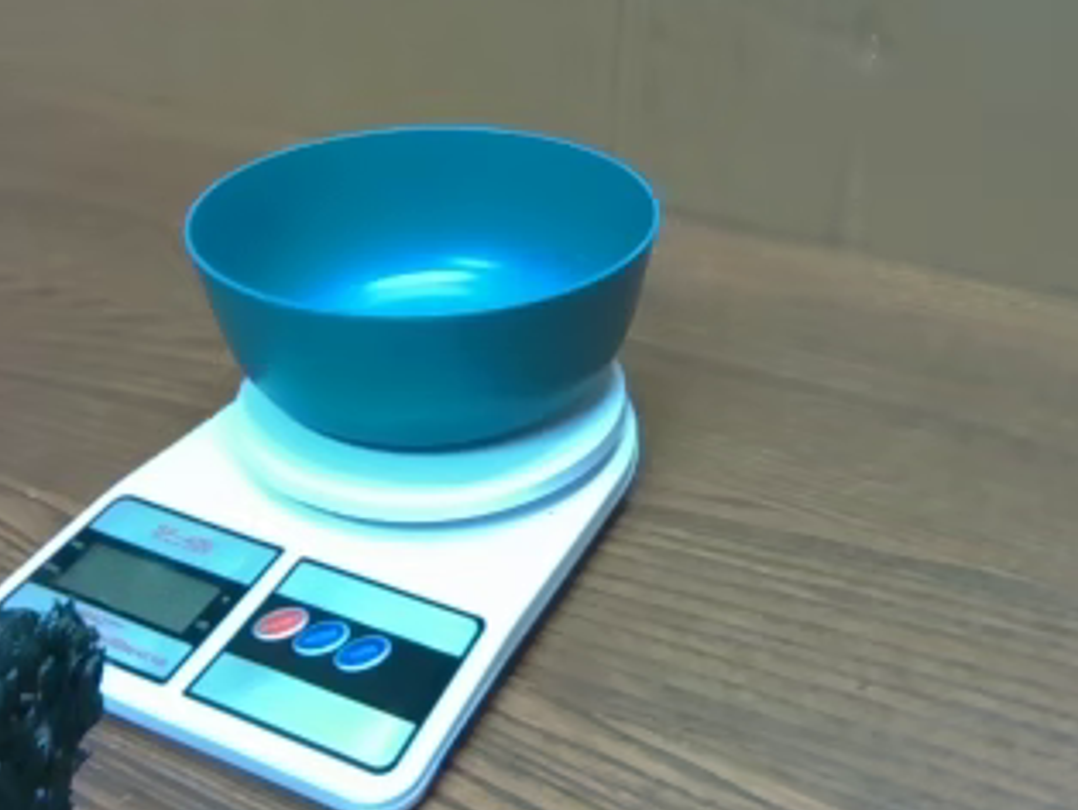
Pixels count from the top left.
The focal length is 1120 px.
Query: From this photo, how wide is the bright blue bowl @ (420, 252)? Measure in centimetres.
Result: about 13.7 centimetres
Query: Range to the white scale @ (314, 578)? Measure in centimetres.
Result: about 34.2 centimetres
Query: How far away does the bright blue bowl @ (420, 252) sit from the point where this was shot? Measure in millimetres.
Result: about 477 millimetres
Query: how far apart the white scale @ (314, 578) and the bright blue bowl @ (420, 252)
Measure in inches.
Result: about 6.7 inches
